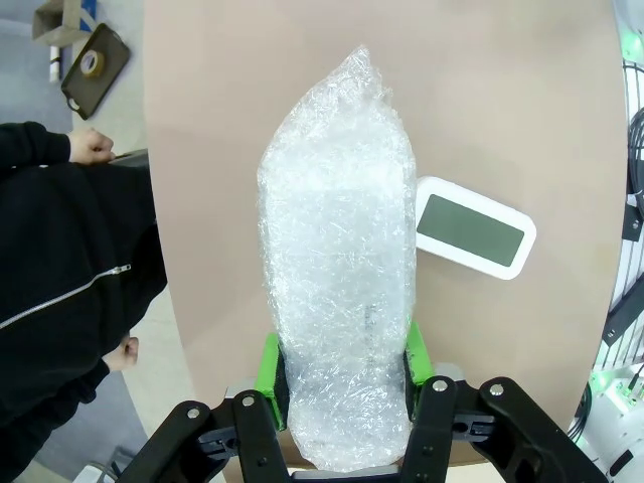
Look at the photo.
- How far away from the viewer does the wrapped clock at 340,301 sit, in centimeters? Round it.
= 13
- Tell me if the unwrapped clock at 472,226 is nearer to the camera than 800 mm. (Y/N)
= Y.
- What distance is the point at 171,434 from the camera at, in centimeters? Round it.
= 9
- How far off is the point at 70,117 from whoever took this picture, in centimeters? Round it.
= 111
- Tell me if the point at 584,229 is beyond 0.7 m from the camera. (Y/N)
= N.
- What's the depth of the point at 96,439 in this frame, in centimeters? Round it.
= 174
